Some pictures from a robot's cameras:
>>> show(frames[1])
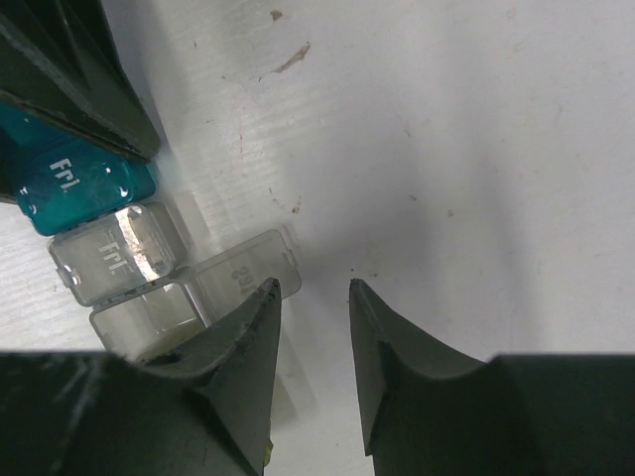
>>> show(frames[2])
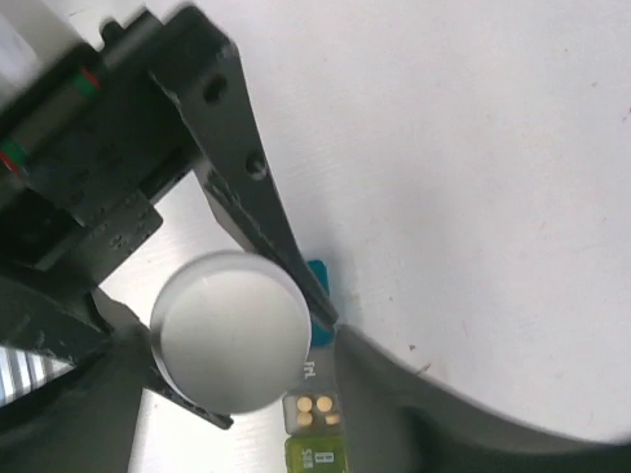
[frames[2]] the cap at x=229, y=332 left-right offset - Left by 0.3 cm
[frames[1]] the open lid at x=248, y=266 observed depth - 16.1 cm
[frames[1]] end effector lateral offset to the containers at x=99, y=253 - Left by 7.7 cm
